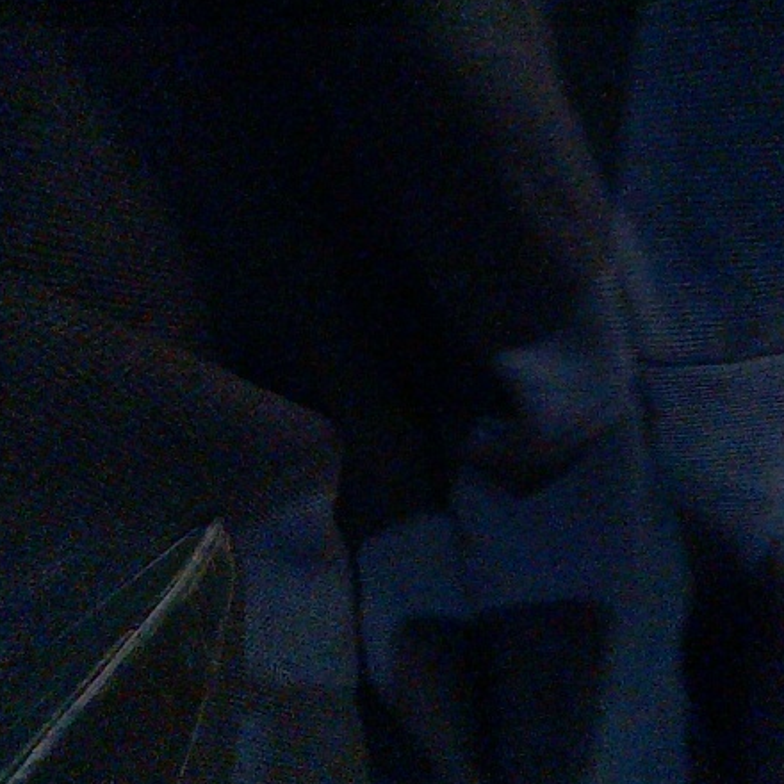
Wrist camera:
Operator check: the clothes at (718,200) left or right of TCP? right
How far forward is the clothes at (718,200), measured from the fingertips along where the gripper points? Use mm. around 18 millimetres
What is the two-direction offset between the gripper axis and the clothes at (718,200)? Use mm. 28 millimetres to the right, 42 millimetres up
